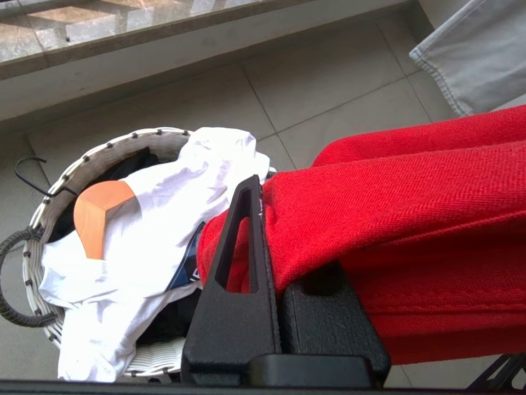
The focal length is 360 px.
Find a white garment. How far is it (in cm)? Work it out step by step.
Location: (147, 231)
Endpoints: (61, 327), (241, 130)
Size in pixels = √((241 − 61)² + (327 − 130)²) = 267 px
True size ≈ 38.5 cm
Depth = focal length × true size / size in pixels = 360 × 38.5 / 267 = 51.9 cm
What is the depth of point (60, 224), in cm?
50.9
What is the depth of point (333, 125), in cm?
111.6
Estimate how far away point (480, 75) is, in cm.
68.4
